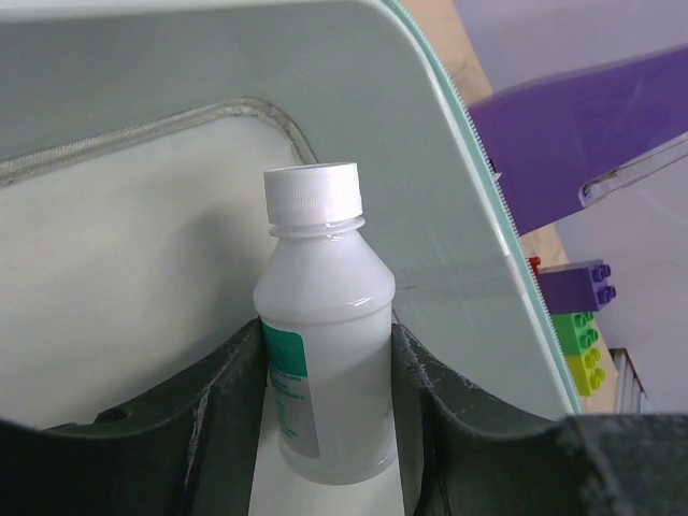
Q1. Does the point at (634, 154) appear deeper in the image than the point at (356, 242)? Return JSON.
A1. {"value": true}

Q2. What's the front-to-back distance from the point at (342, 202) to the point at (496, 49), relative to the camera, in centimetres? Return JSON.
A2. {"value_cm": 27.0}

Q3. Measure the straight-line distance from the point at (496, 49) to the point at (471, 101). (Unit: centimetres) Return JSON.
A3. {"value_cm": 7.7}

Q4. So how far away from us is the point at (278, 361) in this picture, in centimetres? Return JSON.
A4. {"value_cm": 12.6}

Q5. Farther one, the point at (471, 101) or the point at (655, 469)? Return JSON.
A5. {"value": "point at (471, 101)"}

